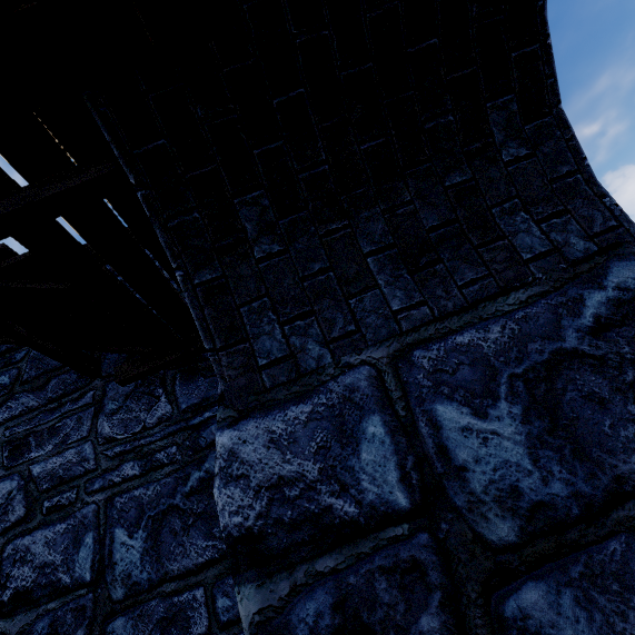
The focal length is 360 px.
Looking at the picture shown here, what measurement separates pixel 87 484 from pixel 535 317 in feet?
12.2

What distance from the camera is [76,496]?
306 centimetres

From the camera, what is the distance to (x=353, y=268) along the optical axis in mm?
1790

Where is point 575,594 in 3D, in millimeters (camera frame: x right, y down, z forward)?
(814, 877, 1116)

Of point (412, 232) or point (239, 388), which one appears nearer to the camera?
point (239, 388)

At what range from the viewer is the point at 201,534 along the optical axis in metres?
2.78

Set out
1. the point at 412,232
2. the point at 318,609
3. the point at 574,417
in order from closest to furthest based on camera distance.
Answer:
the point at 318,609, the point at 574,417, the point at 412,232

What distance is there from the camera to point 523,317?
1.61 m

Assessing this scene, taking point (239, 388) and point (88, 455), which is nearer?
point (239, 388)

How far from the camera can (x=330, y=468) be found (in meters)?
1.40

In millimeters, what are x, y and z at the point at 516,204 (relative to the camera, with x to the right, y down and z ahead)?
(1004, -569, 1857)

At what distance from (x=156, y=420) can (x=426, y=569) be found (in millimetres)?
2860

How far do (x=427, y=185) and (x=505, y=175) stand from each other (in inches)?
15.8

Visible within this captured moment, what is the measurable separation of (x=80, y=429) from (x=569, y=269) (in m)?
4.09

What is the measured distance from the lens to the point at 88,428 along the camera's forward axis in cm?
337

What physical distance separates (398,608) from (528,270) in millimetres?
1500

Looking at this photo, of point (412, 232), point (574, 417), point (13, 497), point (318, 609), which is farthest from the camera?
point (13, 497)

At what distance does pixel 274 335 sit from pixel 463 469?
97 cm

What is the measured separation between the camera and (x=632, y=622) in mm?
1068

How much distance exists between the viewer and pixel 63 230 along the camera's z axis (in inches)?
80.5

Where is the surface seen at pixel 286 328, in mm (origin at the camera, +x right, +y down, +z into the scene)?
(-152, 57, 1711)

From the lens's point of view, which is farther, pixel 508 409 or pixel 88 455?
pixel 88 455

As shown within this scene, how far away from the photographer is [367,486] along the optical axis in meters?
1.35
